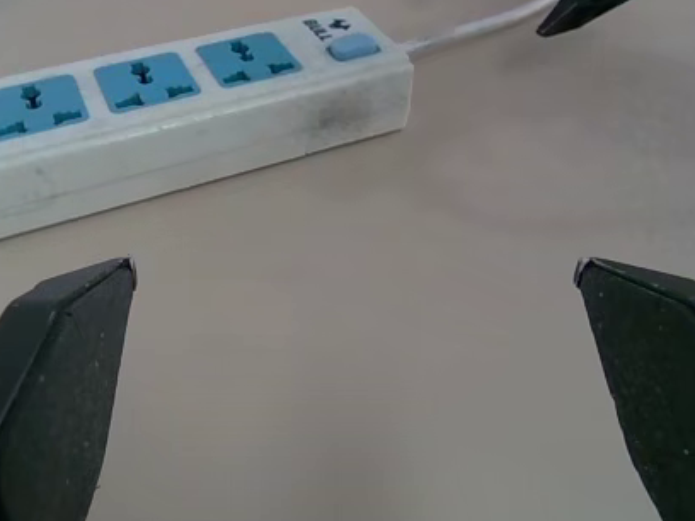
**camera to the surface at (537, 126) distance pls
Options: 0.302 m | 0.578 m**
0.302 m

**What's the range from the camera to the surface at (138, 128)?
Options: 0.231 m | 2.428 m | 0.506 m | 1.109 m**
0.231 m

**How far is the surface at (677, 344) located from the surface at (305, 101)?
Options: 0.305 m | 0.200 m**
0.200 m

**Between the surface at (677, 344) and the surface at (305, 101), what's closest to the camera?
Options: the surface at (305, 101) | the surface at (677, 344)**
the surface at (677, 344)

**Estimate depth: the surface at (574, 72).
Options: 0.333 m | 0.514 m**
0.333 m

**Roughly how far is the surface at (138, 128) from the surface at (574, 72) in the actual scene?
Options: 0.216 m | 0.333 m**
0.216 m

